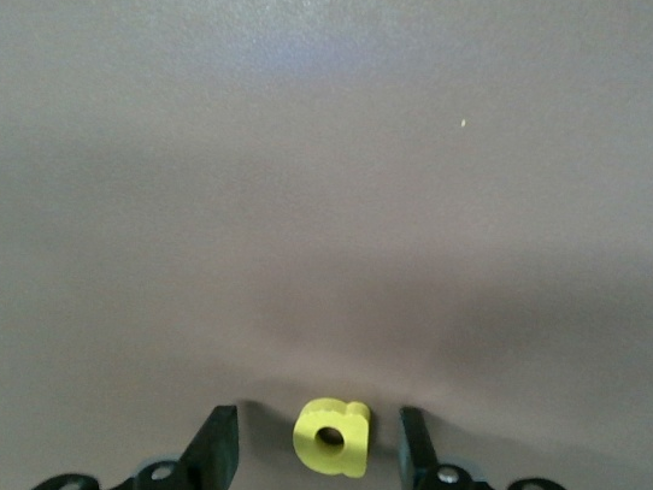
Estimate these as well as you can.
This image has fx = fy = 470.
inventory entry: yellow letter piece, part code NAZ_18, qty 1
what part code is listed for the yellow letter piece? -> the part code listed is NAZ_18.
From this vantage point, how far off is the yellow rounded letter near x=333, y=438 (cm)? Answer in JSON. -> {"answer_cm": 15.6}
Depth to the surface at x=492, y=403, please. Use cm. Answer in JSON. -> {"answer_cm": 14.4}
Kindly provide the distance between the yellow rounded letter near x=333, y=438 and the surface at x=410, y=226. Use cm. Answer in JSON. -> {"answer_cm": 7.7}
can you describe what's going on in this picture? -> a small yellow piece shaped like a rounded letter with a hole in it sits on a plain greyish surface. two black gripper fingers reach in from the bottom edge, one on each side of it. the rest of the surface is mostly bare, with soft shadows and a tiny pale speck.
How much distance separates the camera from the surface at x=451, y=127 (cm)? Answer in JSON. -> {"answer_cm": 12.9}
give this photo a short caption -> yellow letter-shaped piece between black gripper fingers
